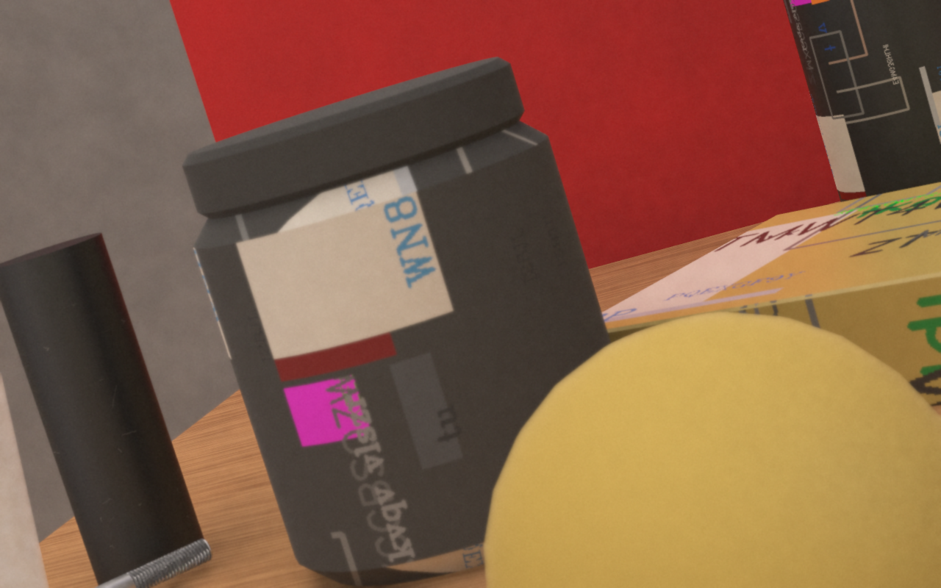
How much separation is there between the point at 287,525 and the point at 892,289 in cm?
14.4

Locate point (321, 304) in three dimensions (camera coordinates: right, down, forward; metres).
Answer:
(-0.031, 0.002, 0.443)

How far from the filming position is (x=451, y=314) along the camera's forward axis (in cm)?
44.3

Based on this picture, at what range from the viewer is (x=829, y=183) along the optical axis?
830 millimetres

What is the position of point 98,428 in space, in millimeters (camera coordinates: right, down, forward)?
(-93, 33, 531)

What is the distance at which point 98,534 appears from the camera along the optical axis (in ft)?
1.761

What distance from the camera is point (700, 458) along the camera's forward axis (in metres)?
0.257

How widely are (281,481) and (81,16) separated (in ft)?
8.038

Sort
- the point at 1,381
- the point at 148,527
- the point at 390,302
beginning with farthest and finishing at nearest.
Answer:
the point at 148,527, the point at 390,302, the point at 1,381

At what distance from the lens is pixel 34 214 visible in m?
2.800

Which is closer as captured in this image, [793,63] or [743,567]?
[743,567]

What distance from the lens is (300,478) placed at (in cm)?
46.1

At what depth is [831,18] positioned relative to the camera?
2.025 feet

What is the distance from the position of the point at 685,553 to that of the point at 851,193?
1.302 ft

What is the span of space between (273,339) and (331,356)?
0.048ft

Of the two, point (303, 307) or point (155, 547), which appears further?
point (155, 547)

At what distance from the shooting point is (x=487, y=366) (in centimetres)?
44.6
